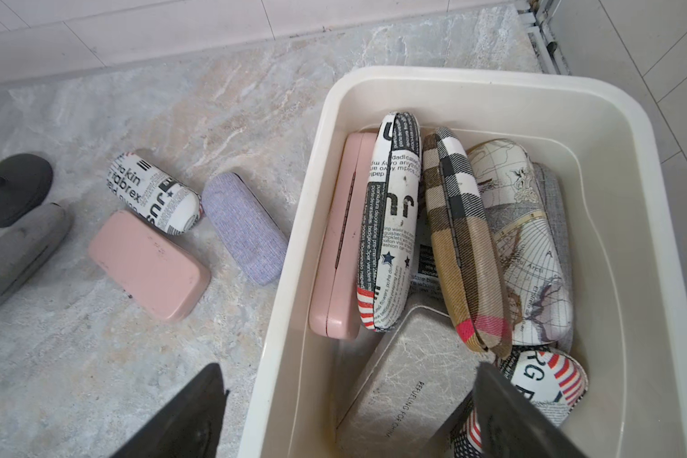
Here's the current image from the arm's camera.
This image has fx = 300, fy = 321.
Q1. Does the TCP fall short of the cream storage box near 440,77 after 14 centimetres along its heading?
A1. Yes

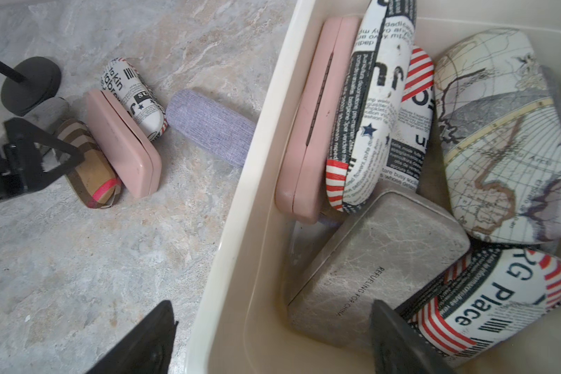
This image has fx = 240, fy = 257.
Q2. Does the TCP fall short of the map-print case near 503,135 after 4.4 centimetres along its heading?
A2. Yes

